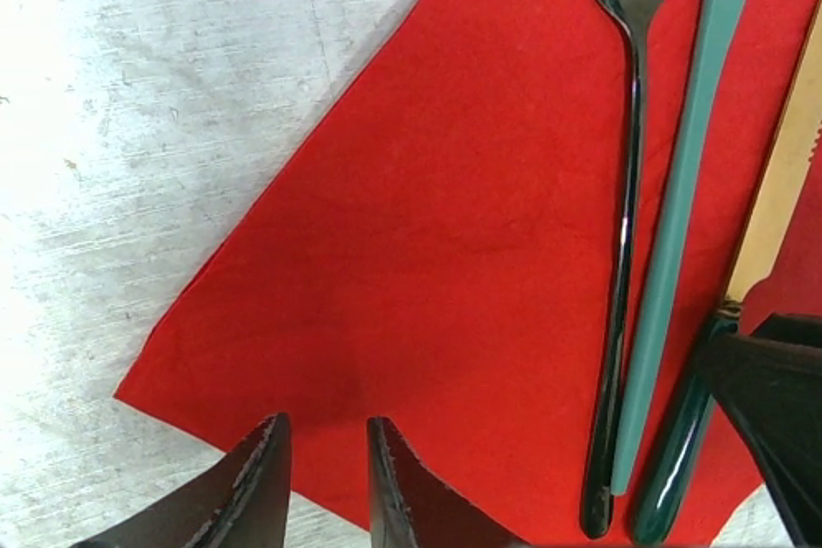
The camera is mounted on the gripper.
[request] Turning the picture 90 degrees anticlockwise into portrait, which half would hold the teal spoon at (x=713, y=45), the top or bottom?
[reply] top
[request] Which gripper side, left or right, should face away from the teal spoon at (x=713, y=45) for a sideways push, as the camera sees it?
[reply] left
